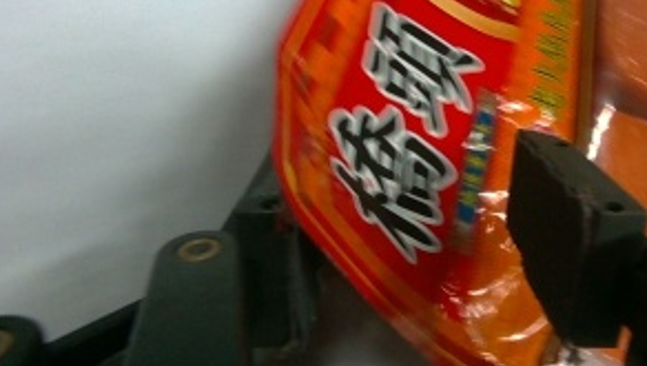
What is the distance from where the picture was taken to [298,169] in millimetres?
95

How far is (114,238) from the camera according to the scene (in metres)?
0.100

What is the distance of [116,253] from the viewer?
0.099 metres

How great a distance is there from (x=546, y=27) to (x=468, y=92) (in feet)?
0.145

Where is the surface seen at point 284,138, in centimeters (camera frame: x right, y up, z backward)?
(-0.8, 0.9, -10.3)

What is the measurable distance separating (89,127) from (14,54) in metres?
0.022

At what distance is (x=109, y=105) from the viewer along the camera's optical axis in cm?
10.9

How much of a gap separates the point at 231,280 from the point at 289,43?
0.068 metres

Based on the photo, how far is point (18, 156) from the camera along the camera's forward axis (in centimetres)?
10.0

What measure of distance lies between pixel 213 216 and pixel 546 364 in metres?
0.082

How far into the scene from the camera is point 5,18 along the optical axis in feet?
0.358

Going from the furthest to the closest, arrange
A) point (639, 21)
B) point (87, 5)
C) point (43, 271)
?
1. point (639, 21)
2. point (87, 5)
3. point (43, 271)

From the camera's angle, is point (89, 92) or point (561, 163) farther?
point (89, 92)

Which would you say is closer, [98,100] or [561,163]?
[561,163]

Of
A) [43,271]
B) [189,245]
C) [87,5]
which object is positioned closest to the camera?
[189,245]

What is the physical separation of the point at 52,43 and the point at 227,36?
3.8cm

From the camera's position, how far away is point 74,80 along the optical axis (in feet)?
0.356

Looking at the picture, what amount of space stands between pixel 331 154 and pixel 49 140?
5.7 centimetres

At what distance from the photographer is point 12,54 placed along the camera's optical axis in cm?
10.7

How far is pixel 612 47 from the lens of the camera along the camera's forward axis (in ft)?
0.492

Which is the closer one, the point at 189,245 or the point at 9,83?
the point at 189,245

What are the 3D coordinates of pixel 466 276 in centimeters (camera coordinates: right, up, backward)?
(3.3, -2.1, -10.9)

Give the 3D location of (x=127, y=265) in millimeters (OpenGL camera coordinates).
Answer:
(-38, -16, -99)
